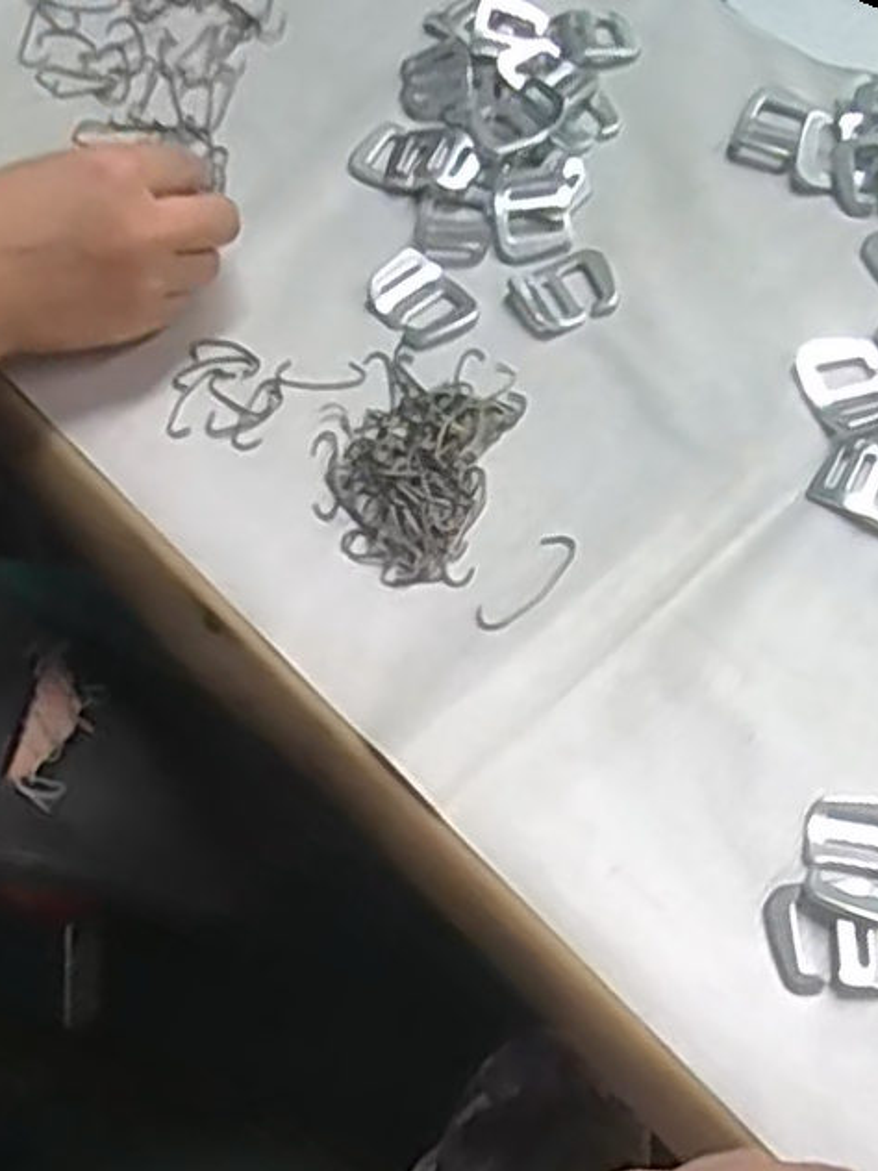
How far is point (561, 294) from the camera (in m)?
0.507
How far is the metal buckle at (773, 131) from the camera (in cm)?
55.1
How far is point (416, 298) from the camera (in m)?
0.508
